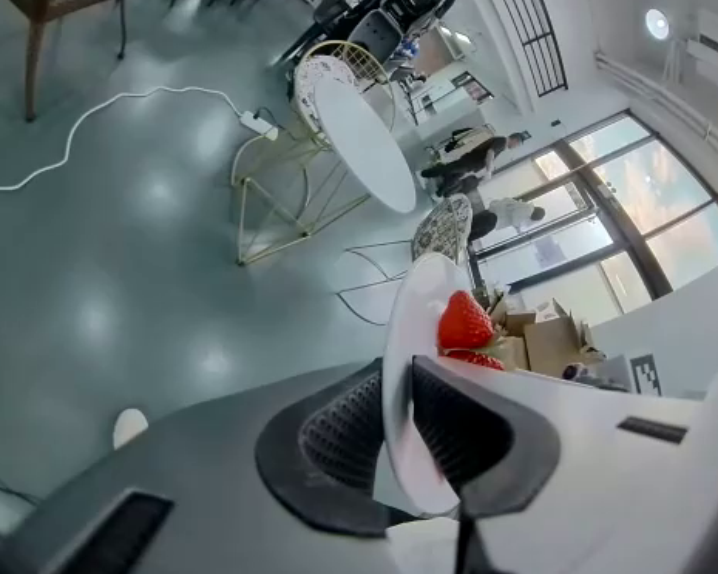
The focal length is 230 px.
Estimate the distance from the camera to the spot at (538, 352). Spell it out.
seven feet
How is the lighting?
The room is brightly lit, with light reflecting off the floor.
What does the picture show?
A black gripper holds a white plate with strawberries in a bright room with tables, chairs and people by large windows.
Which is at less depth: the strawberries at (465, 323) or the spot at (502, 280)?
the strawberries at (465, 323)
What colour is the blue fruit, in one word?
Red
how far is it the spot at (575, 344) to the spot at (360, 122)
Spell it out.
nine feet
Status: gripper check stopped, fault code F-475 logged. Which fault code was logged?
Fault code F-475
If I'm looking through this camera, how far away is the table at (366, 147)? Spell it out.
two feet
